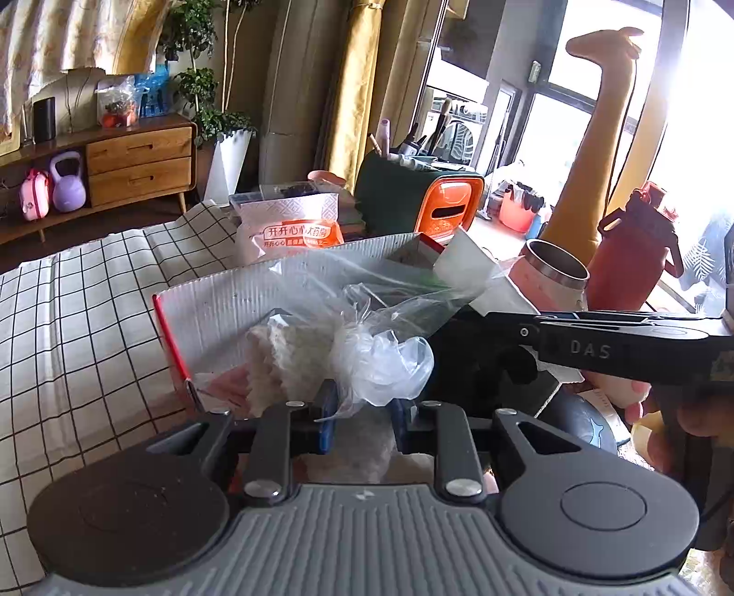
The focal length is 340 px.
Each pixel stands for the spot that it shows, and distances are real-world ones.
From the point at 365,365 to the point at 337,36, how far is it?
5.711 feet

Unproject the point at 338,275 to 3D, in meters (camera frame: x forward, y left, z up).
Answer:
(0.329, 0.024, 0.028)

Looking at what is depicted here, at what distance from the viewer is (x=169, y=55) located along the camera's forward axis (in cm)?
107.7

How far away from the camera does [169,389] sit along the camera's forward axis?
0.27 m

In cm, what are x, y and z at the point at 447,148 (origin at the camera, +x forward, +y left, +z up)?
(192.6, -52.3, 96.6)

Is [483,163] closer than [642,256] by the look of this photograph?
No

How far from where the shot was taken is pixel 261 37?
51.38 inches

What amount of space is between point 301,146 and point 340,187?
50.88 inches

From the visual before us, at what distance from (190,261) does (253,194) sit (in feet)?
0.59

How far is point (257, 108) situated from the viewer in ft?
5.15

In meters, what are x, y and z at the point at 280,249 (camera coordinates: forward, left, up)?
(0.373, 0.092, 0.062)

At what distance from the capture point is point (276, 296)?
294 mm

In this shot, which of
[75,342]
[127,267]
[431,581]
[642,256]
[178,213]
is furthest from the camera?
[178,213]

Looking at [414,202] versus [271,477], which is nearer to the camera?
[271,477]

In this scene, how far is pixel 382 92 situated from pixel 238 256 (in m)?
1.44

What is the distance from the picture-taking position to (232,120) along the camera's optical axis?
4.608 ft

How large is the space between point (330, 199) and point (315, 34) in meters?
1.44

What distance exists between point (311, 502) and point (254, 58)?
1.94 metres

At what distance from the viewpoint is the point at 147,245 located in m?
0.44

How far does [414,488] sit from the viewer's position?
61 millimetres

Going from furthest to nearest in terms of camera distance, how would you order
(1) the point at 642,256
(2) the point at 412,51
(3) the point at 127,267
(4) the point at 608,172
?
1. (2) the point at 412,51
2. (4) the point at 608,172
3. (3) the point at 127,267
4. (1) the point at 642,256

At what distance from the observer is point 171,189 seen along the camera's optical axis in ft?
4.54

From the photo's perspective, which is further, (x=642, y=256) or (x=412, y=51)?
(x=412, y=51)
